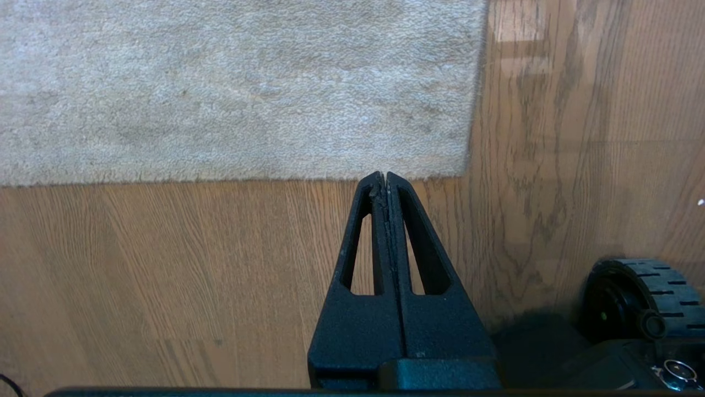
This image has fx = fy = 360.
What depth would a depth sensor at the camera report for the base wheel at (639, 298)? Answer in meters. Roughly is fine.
0.42 m
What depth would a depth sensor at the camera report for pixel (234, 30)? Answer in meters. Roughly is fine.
0.39 m
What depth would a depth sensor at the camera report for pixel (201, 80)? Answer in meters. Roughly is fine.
0.42 m
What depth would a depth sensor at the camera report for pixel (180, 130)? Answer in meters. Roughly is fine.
0.44 m
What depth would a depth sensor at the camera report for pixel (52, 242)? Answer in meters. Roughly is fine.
0.54 m
